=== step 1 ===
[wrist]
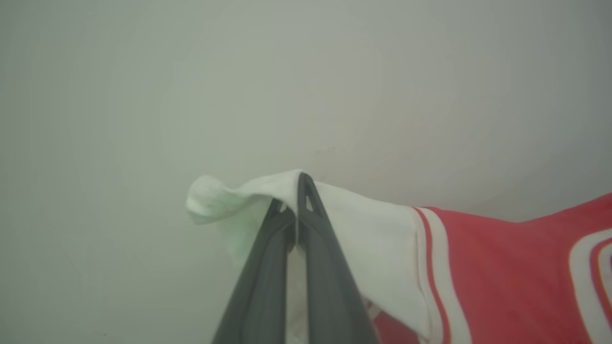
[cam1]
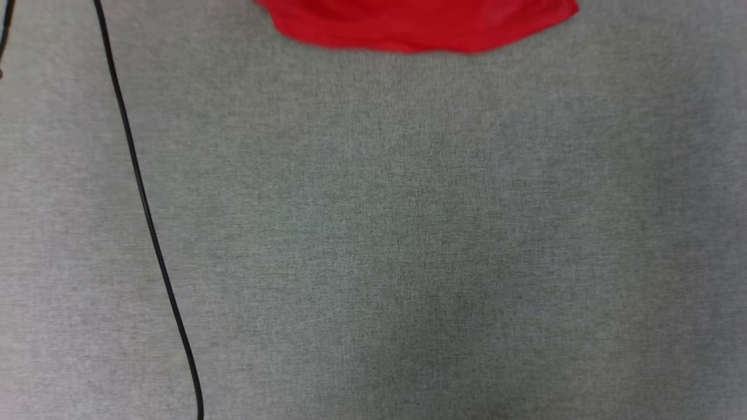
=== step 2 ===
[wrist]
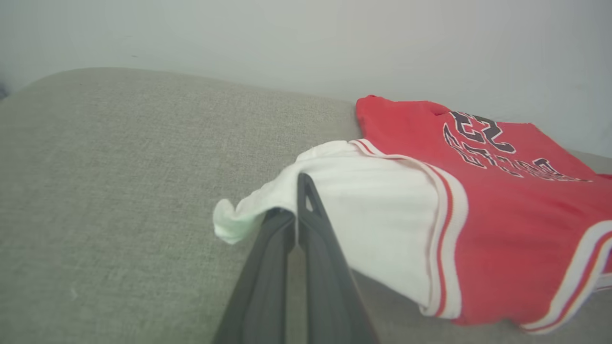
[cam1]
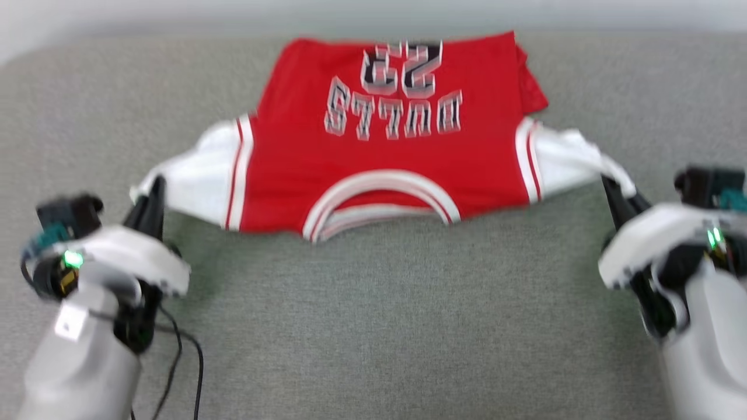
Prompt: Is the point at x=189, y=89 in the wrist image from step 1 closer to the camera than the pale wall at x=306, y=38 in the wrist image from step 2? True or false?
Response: True

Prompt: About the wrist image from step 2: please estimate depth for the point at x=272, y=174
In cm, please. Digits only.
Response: 19.6

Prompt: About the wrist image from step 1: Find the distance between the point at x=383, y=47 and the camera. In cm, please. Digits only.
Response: 26.5

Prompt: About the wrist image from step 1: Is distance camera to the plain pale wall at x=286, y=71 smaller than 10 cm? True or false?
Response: False

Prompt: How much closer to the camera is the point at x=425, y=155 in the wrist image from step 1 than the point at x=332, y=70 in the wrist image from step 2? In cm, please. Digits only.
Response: 14.4

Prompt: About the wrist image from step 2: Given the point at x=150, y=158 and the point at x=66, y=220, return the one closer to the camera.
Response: point at x=66, y=220

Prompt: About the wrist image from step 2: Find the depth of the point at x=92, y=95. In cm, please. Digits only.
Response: 24.3

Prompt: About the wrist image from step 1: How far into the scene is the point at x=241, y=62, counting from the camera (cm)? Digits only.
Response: 25.2

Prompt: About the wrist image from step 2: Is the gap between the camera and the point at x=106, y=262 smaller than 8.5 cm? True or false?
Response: False

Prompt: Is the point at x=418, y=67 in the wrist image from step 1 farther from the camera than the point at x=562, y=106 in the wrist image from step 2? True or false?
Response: False

